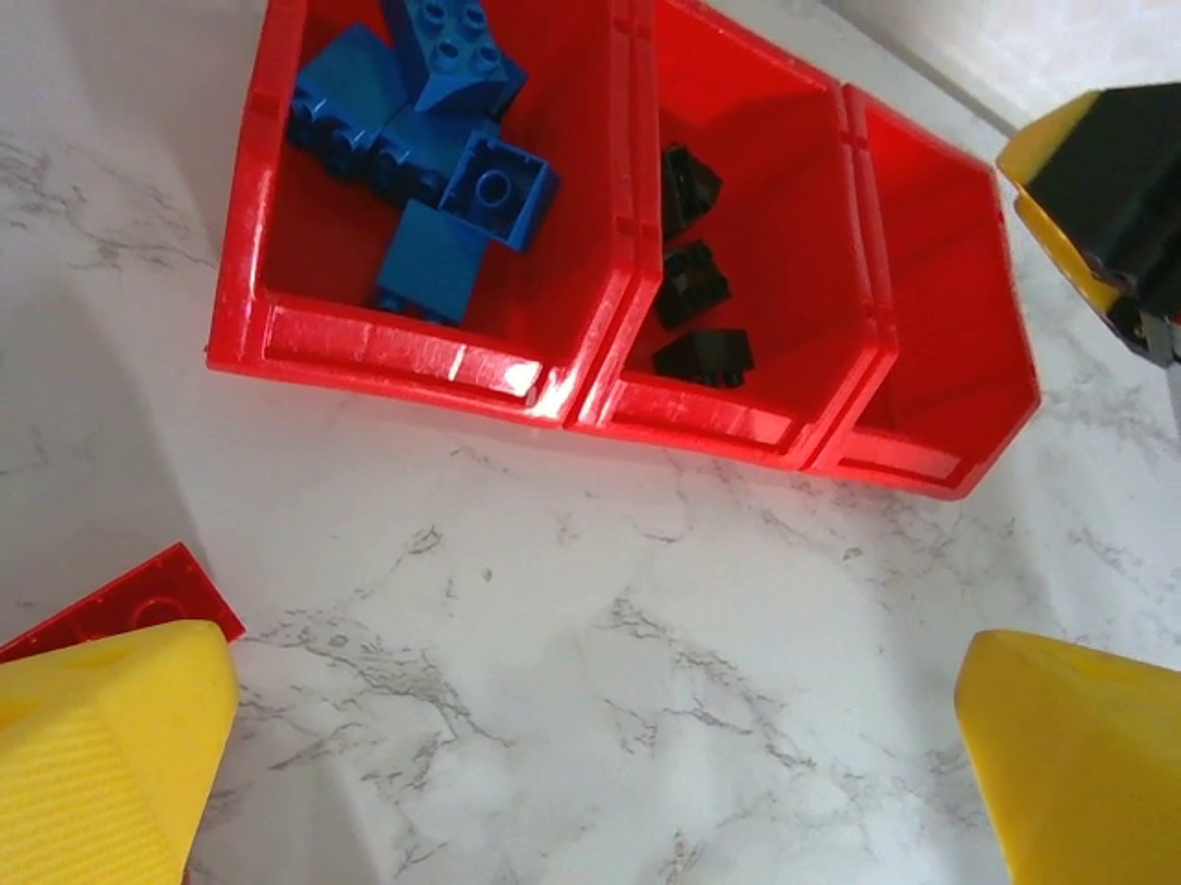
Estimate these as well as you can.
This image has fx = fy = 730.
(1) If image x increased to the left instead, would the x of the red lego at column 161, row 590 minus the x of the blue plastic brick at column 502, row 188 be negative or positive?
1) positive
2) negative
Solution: 1
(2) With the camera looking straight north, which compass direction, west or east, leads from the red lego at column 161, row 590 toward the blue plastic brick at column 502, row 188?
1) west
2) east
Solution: 2
